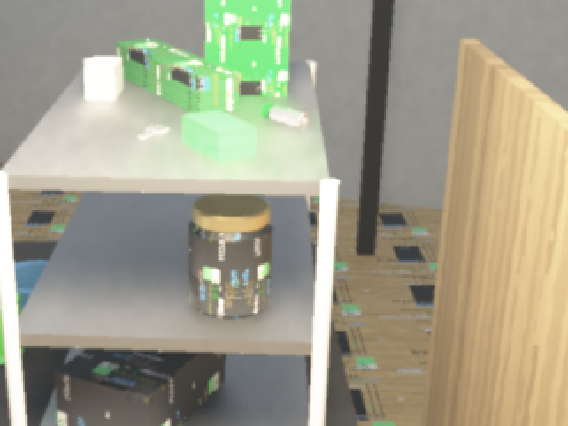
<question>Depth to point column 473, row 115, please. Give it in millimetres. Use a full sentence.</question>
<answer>The z-distance from the camera to point column 473, row 115 is 1337 millimeters.</answer>
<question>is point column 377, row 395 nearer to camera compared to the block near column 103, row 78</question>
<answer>No</answer>
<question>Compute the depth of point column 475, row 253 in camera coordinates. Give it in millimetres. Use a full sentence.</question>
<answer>Point column 475, row 253 sits 1314 millimeters from the camera.</answer>
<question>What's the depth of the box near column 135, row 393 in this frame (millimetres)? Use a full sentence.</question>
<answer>Along the camera's viewing axis, the box near column 135, row 393 is 920 millimeters out.</answer>
